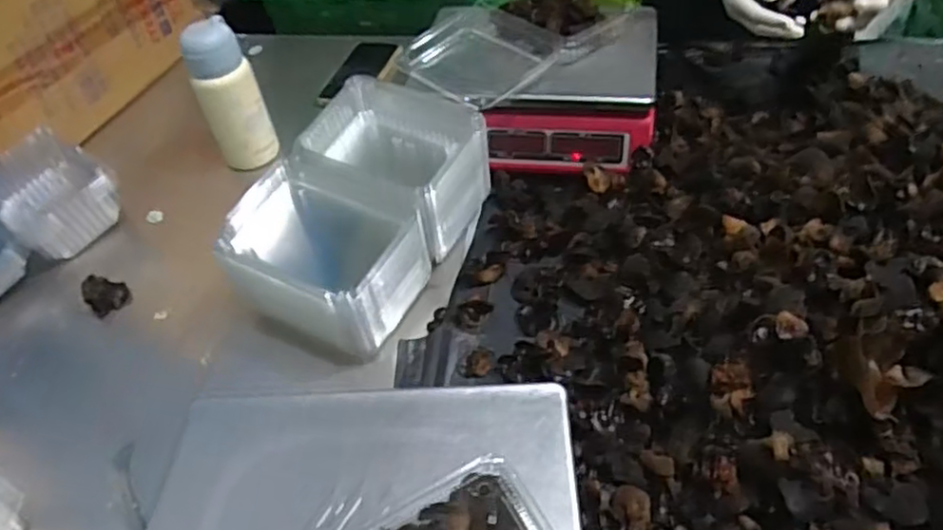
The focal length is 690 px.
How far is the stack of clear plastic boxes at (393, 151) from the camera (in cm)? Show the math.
Endpoints: (318, 114), (473, 233)
Actual size ≈ 21.9 cm
Size in pixels = sqrt((473 - 318)^2 + (233 - 114)^2) = 195 px
Distance = focal length * actual size / size in pixels = 690 * 21.9 / 195 = 77.5 cm
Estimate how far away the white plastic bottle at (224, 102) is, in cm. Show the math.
Endpoints: (198, 20), (258, 168)
Actual size ≈ 20.1 cm
Size in pixels = sqrt((258 - 198)^2 + (168 - 20)^2) = 160 px
Distance = focal length * actual size / size in pixels = 690 * 20.1 / 160 = 86.7 cm
